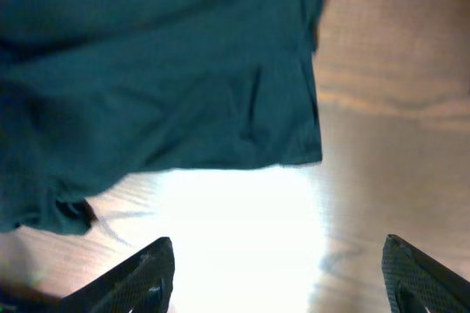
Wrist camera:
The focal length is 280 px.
- the black fabric @ (151, 85) left-right offset from the gripper axis (millimetres; positive means right): -161
- depth to the black fabric @ (151, 85) (millimetres): 361
- in-hand camera vertical offset from the gripper's centerline to the black fabric @ (151, 85) (millimetres; positive means up): 3
